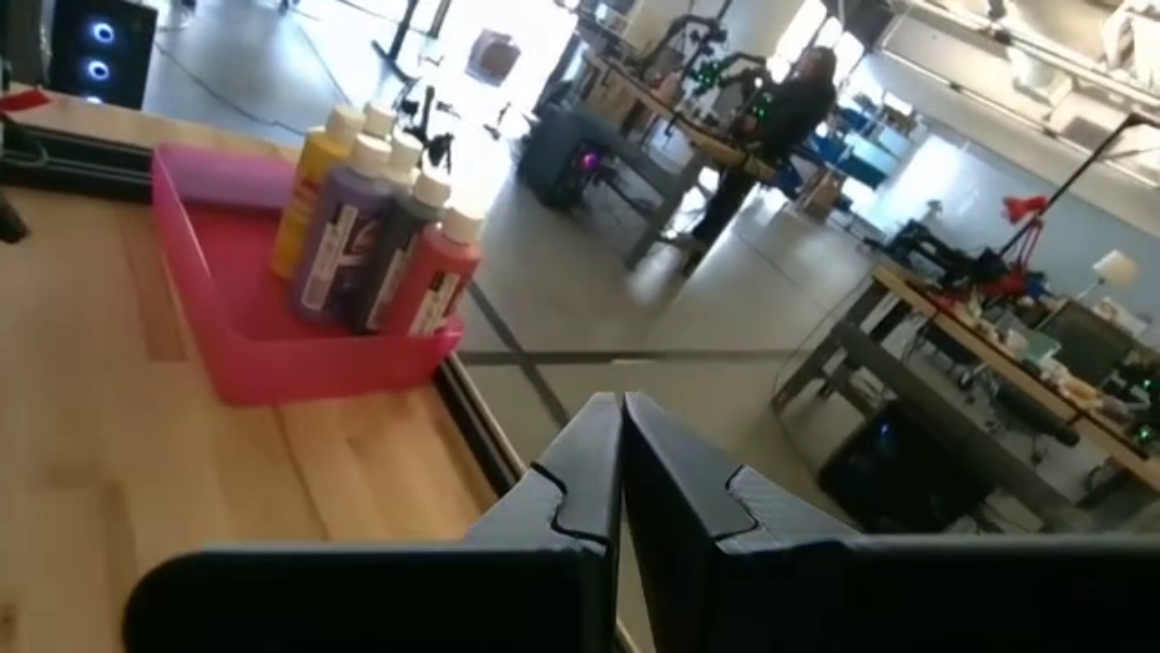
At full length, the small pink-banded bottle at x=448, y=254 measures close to 11.0 cm.
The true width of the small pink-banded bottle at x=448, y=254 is 4.5 cm.
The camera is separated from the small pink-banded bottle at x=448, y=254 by 43.8 cm.
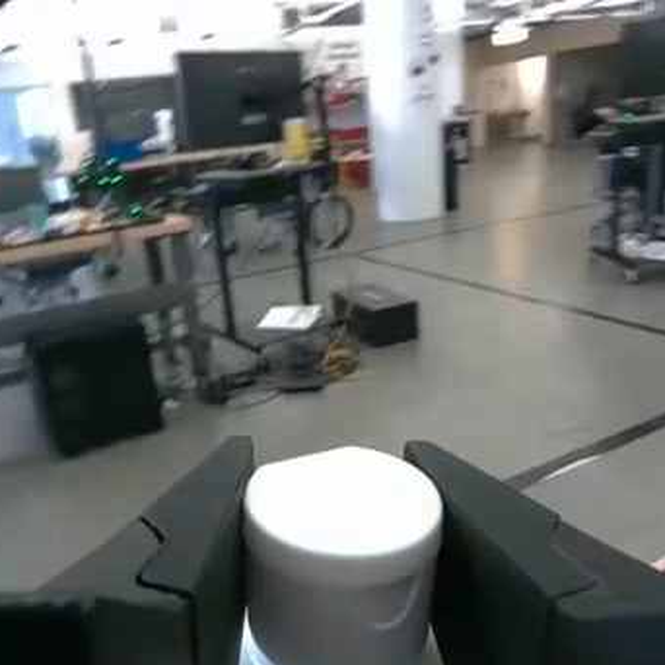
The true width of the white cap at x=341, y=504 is 2.6 cm.
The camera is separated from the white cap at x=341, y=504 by 8.5 cm.
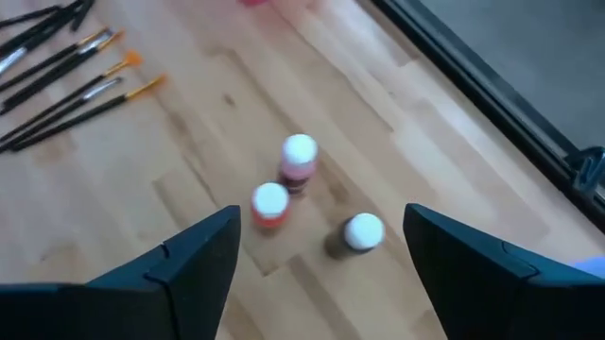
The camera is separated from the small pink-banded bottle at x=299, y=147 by 26.0 cm.
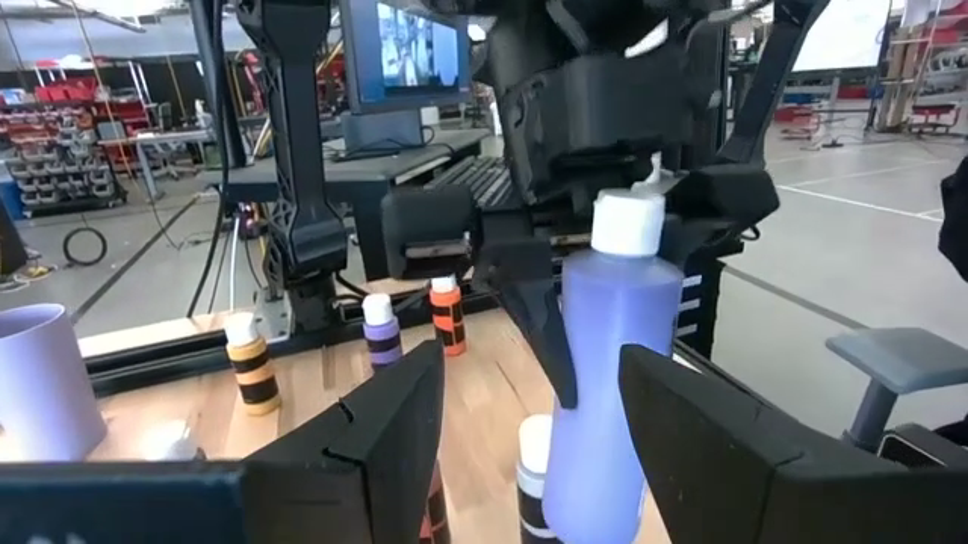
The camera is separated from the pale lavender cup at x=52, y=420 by 42.0 cm.
